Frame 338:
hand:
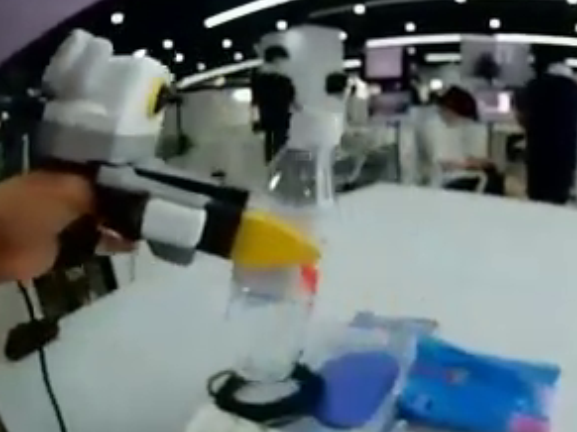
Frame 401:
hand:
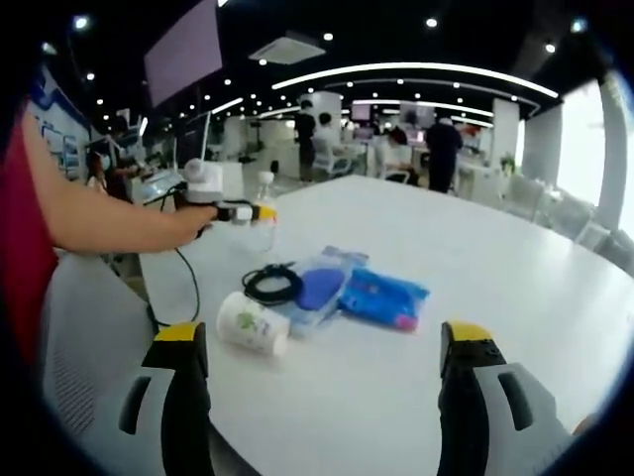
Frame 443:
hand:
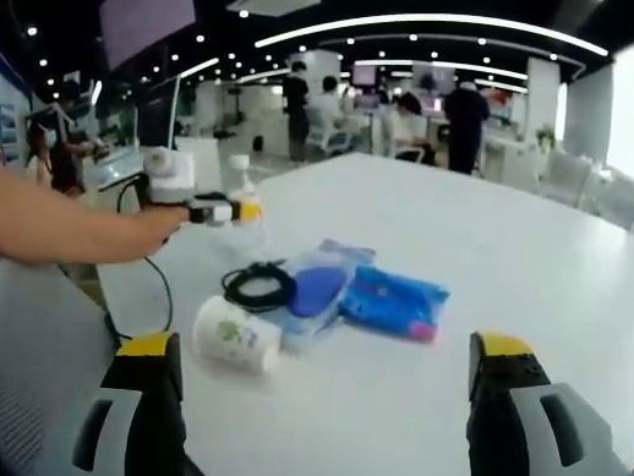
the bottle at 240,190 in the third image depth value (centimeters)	43
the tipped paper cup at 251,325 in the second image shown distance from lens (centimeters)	23
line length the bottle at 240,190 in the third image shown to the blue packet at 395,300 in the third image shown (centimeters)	30
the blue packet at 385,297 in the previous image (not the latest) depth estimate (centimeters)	31
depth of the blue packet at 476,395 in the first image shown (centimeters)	29
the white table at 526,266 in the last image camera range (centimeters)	39
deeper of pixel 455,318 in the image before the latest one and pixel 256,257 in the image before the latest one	pixel 256,257 in the image before the latest one
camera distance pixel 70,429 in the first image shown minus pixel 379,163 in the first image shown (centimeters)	-333
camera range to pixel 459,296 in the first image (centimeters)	52
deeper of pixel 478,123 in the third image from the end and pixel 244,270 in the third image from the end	pixel 478,123 in the third image from the end
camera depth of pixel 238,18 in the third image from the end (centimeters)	562
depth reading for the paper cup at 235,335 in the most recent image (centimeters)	24
